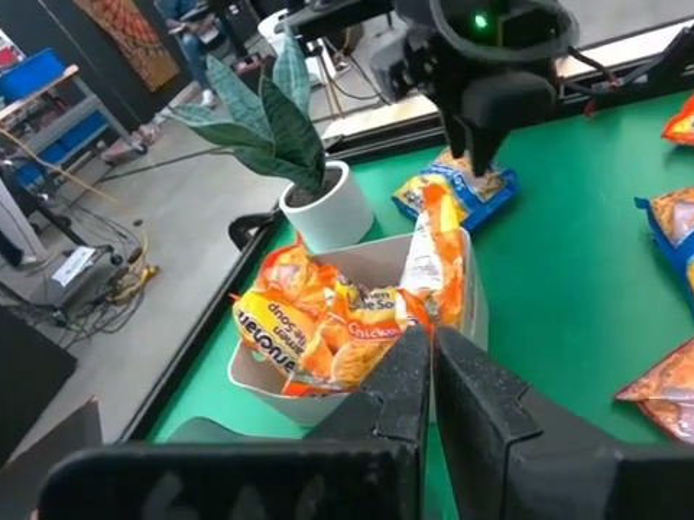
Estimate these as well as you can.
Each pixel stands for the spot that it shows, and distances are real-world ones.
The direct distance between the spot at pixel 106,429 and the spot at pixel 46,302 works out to 1.39 m.
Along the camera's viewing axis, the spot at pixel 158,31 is 5.38 m out.
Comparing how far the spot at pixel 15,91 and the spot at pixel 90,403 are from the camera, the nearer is the spot at pixel 90,403.
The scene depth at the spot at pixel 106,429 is 2.04 m.
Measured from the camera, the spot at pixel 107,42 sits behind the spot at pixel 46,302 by 1.94 m.
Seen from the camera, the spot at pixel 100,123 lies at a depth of 4.86 m.
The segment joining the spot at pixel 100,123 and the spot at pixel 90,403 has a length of 3.54 m.
